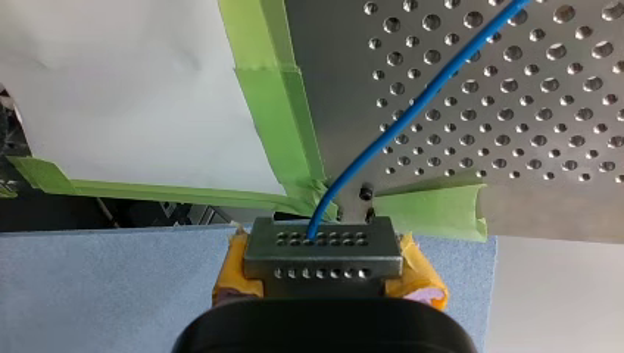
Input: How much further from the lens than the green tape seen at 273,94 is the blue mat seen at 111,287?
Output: Approx. 0.171 m
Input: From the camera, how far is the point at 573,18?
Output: Approx. 0.210 m
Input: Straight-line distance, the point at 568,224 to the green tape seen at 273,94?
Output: Approx. 0.226 m
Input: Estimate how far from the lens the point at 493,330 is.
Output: Approx. 0.724 m
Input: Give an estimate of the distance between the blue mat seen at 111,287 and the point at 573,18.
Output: Approx. 0.457 m
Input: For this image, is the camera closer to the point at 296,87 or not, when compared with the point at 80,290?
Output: Yep
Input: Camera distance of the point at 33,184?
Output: Approx. 0.480 m
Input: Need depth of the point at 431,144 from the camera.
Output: Approx. 0.291 m
